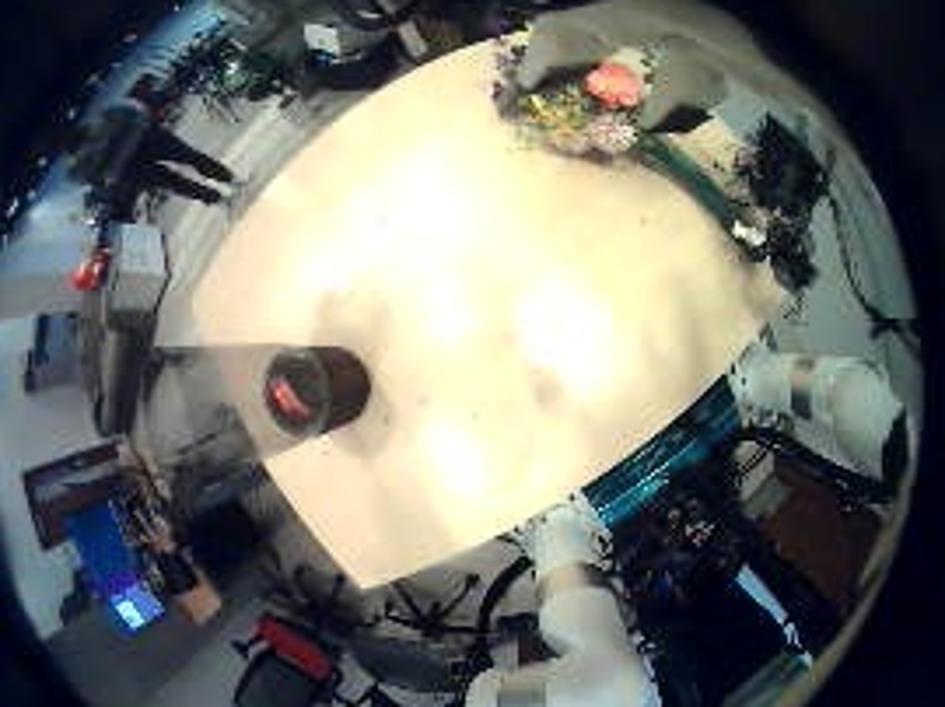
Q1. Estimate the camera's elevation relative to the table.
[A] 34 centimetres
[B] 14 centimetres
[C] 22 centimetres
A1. [A]

